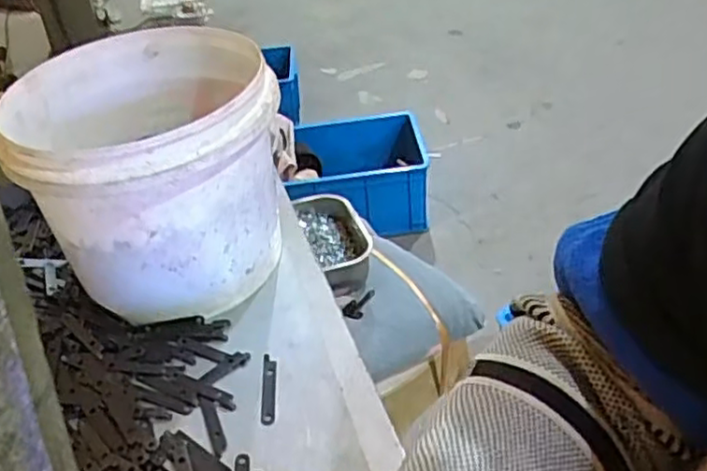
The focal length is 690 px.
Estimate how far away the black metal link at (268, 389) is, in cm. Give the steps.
Opposite edges: (268, 355), (266, 426)
Real span ≈ 4.5 cm
Span in the image = √((268 − 266)² + (426 − 355)²) = 71 px
Distance from the camera = focal length × real span ÷ span in the image = 690 × 4.5 ÷ 71 = 43.7 cm
